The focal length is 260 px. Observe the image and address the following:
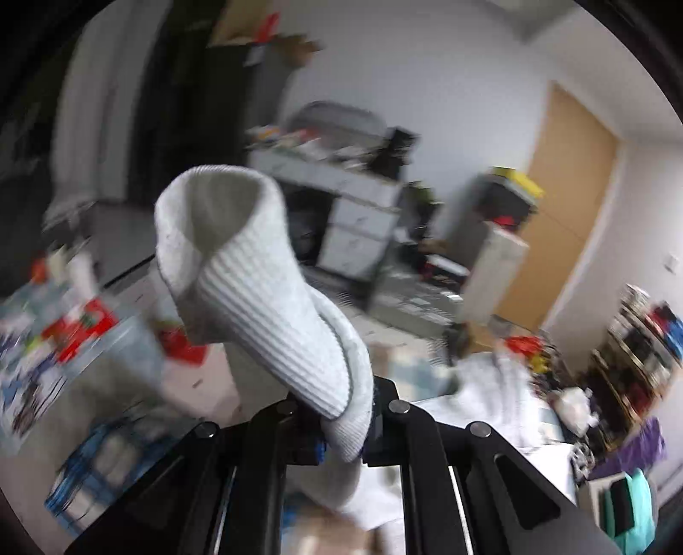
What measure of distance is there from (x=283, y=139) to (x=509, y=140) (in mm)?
1447

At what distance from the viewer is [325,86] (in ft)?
4.388

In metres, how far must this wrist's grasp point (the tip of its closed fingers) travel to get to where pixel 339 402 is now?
0.061

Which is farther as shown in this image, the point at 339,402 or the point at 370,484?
the point at 370,484

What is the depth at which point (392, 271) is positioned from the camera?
122.0cm

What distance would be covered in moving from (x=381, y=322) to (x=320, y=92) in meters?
1.503

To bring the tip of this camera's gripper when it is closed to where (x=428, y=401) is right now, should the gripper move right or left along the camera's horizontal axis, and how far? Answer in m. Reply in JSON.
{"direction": "right", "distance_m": 0.157}

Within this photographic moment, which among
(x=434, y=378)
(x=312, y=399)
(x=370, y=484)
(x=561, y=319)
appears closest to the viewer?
(x=312, y=399)

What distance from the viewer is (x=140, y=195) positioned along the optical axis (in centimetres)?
150.0

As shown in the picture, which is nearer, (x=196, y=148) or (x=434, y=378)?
(x=434, y=378)

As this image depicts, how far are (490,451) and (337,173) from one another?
1339 mm

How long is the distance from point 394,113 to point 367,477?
1770 millimetres

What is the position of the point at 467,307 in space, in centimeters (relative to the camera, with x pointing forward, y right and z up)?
(138.0, 71.0, -8.9)

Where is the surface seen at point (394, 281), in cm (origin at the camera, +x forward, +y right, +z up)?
(121.5, 24.4, 4.7)

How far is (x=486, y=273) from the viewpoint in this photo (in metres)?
1.272

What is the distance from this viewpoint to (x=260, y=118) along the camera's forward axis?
1.273 metres

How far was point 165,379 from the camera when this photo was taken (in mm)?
680

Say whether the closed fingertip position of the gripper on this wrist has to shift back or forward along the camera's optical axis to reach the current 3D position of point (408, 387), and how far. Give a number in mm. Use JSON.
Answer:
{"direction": "forward", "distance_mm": 342}

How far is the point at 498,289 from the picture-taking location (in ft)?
4.262

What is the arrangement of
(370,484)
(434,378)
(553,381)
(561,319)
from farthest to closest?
(561,319) → (553,381) → (434,378) → (370,484)

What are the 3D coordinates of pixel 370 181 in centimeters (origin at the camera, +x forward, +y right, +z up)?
(123.3, 14.0, 55.2)

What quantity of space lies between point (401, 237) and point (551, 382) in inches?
51.62

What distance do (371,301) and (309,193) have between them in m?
0.851

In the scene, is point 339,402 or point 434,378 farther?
point 434,378

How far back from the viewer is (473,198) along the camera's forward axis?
152.5cm

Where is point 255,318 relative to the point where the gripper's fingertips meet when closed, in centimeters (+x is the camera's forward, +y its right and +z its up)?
(-7.1, -2.0, 2.9)

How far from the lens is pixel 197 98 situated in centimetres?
108.8
